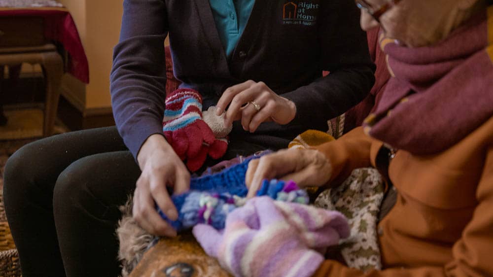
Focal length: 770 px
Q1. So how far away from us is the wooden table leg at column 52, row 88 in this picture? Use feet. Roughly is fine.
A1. 11

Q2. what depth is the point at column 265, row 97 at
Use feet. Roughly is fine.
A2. 5

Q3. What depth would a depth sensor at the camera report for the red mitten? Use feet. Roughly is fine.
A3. 5

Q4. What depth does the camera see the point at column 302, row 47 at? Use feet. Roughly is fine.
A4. 6

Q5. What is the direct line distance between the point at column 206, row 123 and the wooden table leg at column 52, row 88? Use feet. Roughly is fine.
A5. 6

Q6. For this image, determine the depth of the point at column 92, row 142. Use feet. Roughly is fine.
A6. 6

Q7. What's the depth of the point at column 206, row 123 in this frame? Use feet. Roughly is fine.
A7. 5

